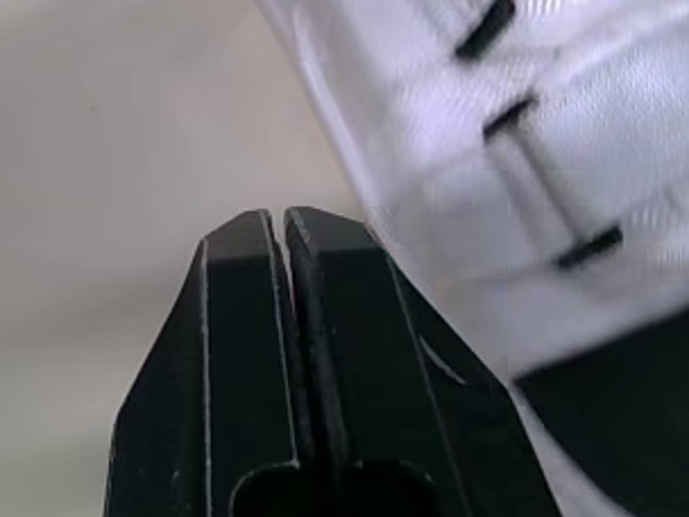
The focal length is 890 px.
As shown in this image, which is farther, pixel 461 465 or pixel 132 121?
pixel 132 121

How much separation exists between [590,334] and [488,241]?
25 millimetres

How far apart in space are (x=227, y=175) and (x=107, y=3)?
2.45 inches

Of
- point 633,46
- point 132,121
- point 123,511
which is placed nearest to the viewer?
point 123,511

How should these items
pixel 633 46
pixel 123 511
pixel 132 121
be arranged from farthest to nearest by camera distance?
pixel 132 121 → pixel 633 46 → pixel 123 511

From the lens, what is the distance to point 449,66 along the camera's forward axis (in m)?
0.166

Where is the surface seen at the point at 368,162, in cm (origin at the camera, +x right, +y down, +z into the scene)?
(0.5, -2.0, 18.7)

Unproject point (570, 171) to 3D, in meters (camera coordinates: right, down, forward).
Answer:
(0.037, -0.015, 0.155)

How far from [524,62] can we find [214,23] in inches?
3.62

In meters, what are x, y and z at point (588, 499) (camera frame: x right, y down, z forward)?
(0.041, 0.041, 0.165)

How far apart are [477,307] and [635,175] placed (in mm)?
36

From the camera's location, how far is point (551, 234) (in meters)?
0.159

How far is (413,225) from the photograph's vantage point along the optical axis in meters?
0.173

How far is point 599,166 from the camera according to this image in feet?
0.507

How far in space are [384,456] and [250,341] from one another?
1.4cm

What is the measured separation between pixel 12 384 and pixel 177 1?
108 mm

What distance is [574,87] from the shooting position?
15.8cm

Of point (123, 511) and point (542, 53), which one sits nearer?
point (123, 511)

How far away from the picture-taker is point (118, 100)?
207 mm

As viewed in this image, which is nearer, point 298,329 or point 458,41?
point 298,329

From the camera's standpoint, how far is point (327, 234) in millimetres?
84

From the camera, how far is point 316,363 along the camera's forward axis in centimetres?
7.1

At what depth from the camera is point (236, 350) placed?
0.070m
